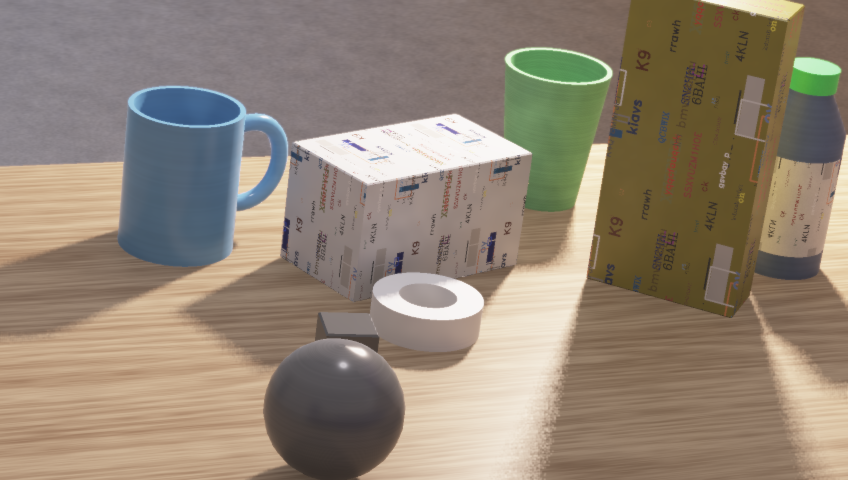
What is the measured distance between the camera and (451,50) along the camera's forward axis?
3.777m

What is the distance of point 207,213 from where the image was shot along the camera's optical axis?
130.9cm

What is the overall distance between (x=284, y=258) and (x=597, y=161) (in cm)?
29.5

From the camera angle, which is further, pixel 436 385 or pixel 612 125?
pixel 612 125

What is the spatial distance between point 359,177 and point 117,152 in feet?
6.398

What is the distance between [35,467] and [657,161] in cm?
42.2

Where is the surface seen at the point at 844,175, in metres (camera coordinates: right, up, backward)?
(0.284, 0.044, -1.587)

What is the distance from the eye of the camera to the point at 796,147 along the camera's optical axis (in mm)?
1374

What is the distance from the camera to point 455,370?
1.236 metres

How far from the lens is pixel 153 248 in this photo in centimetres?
131.3

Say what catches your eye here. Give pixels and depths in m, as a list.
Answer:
- mug (189, 174): 1.295 m
- box (694, 148): 1.318 m

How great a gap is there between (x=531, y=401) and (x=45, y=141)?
2074 millimetres

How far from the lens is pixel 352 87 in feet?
11.656

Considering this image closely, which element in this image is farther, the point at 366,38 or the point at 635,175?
the point at 366,38

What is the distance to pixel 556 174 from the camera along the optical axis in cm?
144.8

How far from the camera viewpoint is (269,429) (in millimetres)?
1092

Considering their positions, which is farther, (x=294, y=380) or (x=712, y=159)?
(x=712, y=159)

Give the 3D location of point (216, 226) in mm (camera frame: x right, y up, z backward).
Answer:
(-116, 8, -1317)
